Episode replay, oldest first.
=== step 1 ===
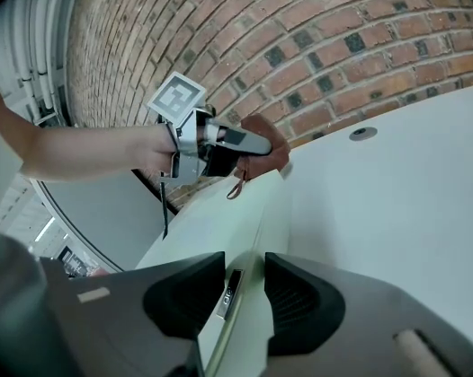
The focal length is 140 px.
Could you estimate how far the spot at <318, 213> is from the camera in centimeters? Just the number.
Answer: 15.8
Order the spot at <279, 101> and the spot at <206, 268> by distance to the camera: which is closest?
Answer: spot at <206, 268>
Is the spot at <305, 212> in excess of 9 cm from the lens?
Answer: yes
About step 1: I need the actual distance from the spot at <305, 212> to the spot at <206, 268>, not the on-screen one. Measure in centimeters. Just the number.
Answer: 15.2
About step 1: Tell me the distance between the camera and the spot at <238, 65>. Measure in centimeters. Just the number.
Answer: 28.0
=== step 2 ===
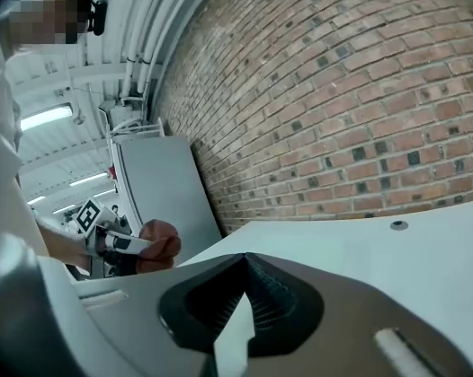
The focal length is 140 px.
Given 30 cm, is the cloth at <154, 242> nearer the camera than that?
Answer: yes
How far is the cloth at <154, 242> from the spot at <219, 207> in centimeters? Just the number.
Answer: 88.6
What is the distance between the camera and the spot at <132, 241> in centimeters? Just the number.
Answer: 20.9
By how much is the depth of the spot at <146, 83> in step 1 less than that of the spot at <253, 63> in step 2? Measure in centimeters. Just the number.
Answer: 9.8
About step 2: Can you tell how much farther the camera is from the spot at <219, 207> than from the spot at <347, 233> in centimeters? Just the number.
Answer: 76.0
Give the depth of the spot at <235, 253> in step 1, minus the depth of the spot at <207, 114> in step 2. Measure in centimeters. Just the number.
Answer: -75.9
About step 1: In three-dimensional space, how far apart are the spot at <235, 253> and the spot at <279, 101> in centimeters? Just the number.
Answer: 36.0
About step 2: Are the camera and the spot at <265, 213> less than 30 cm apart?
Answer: no
